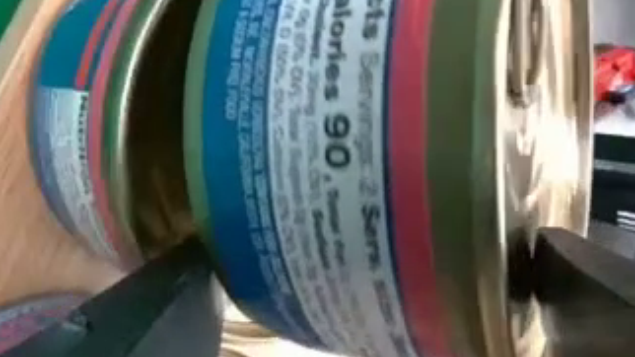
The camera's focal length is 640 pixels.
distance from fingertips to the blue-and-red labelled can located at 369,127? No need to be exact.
0.04 m.
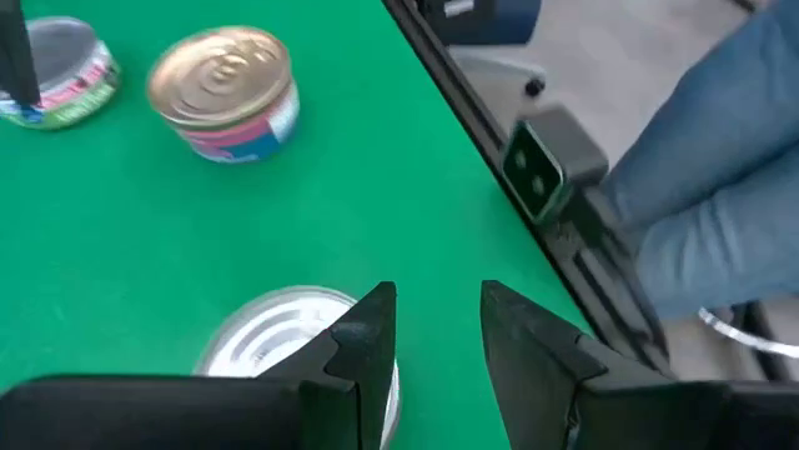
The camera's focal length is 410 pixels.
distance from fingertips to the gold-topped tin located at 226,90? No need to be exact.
0.20 m.
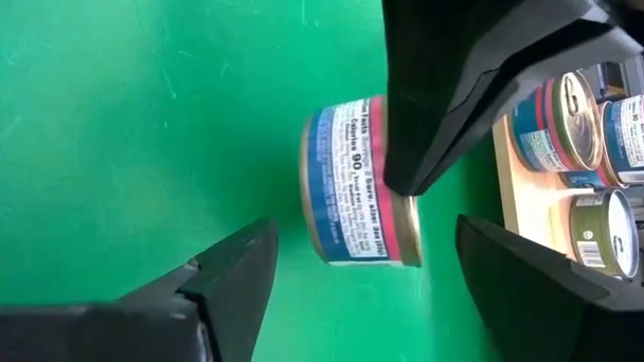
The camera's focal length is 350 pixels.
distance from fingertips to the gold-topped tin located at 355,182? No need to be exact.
0.03 m.
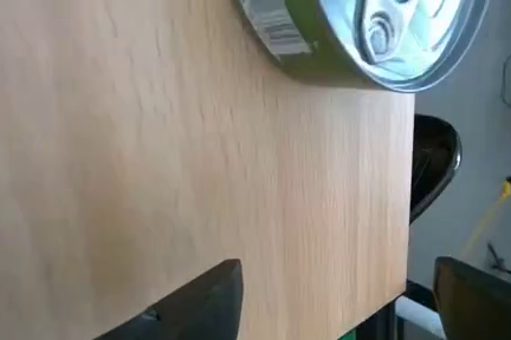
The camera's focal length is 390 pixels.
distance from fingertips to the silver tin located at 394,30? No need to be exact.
0.07 m.
